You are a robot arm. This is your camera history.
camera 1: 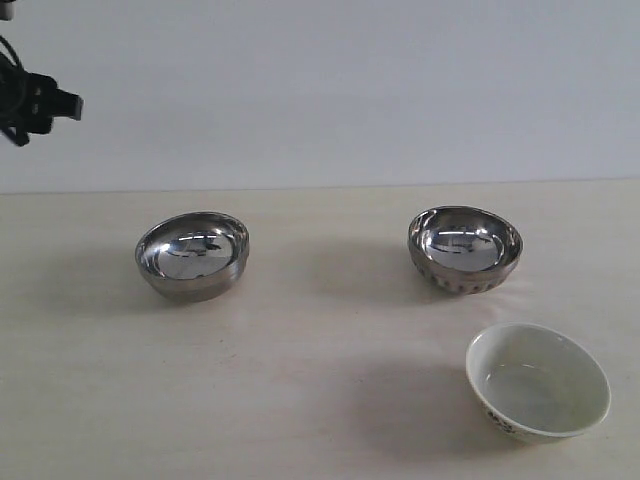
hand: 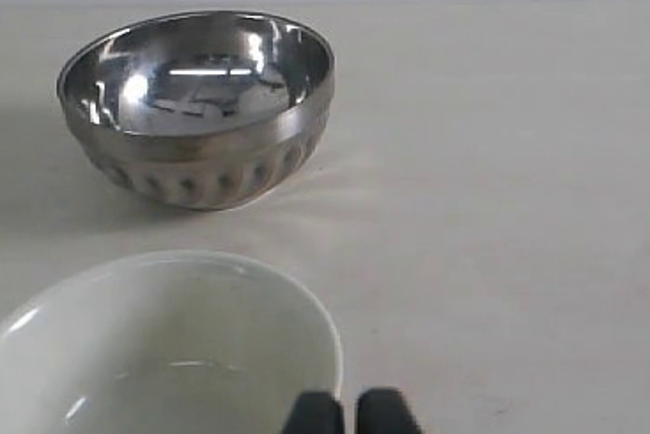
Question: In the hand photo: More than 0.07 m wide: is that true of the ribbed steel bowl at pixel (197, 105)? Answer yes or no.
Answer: yes

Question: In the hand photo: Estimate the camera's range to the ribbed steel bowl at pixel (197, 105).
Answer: roughly 0.469 m

